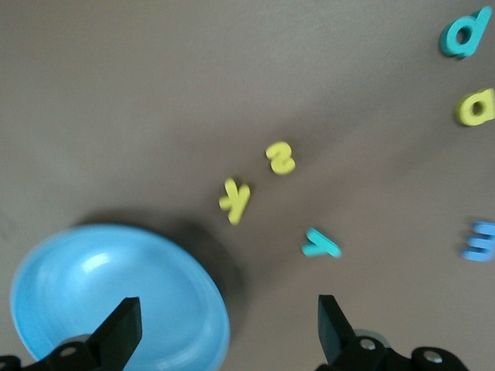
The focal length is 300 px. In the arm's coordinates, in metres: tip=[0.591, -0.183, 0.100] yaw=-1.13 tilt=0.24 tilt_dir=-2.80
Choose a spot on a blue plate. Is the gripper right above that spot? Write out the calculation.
Blue plate: pixel (93, 294)
Spot straight below the gripper: (240, 219)
Offset right in the image ≈ -0.143 m
Offset up in the image ≈ -0.072 m
Image right, in the arm's axes = (cos(yaw), sin(yaw)) = (cos(-1.13), sin(-1.13)) = (0.427, -0.904)
Image up, in the arm's axes = (-sin(yaw), cos(yaw)) = (0.904, 0.427)
Move = offset right × image right + offset up × image up = -0.143 × (0.427, -0.904) + (-0.072) × (0.904, 0.427) = (-0.126, 0.099) m
Target = tip + move = (0.591, -0.183) + (-0.126, 0.099) = (0.465, -0.084) m
Distance to move = √((-0.126)² + 0.099²) = 0.160 m
Lined up (within 0.02 m)? 0.160 ≥ 0.02, so no
